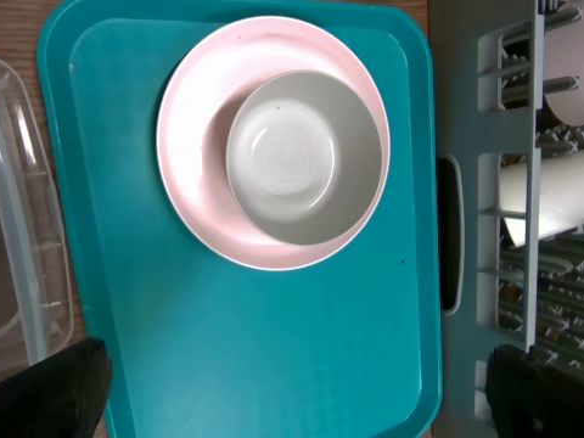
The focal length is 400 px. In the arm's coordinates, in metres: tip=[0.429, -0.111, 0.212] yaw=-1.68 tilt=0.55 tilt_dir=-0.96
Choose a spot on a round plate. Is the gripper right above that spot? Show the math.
Round plate: at (263, 48)
Going straight down, the gripper lands at: (175, 236)
Gap right in the image: about 0.064 m
Gap up in the image: about 0.141 m
Image right, in the arm's axes = (cos(yaw), sin(yaw)) = (cos(-1.68), sin(-1.68)) = (-0.109, -0.994)
Image up, in the arm's axes = (-sin(yaw), cos(yaw)) = (0.994, -0.109)
Move = gap right * image right + gap up * image up = 0.064 * (-0.109, -0.994) + 0.141 * (0.994, -0.109) = (0.133, -0.079) m
Goal = tip + move = (0.429, -0.111) + (0.133, -0.079) = (0.562, -0.190) m
Distance to move = sqrt(0.133^2 + (-0.079)^2) = 0.155 m
Lined up (within 0.02 m)? 0.155 >= 0.02, so no
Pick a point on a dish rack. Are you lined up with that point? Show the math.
Dish rack: at (524, 279)
Going straight down, the gripper lands at: (175, 236)
Gap right in the image: about 0.256 m
Gap up in the image: about -0.033 m
Image right, in the arm's axes = (cos(yaw), sin(yaw)) = (cos(-1.68), sin(-1.68)) = (-0.109, -0.994)
Image up, in the arm's axes = (-sin(yaw), cos(yaw)) = (0.994, -0.109)
Move = gap right * image right + gap up * image up = 0.256 * (-0.109, -0.994) + (-0.033) * (0.994, -0.109) = (-0.061, -0.251) m
Goal = tip + move = (0.429, -0.111) + (-0.061, -0.251) = (0.368, -0.362) m
Distance to move = sqrt((-0.061)^2 + (-0.251)^2) = 0.258 m
Lined up (within 0.02 m)? 0.258 >= 0.02, so no
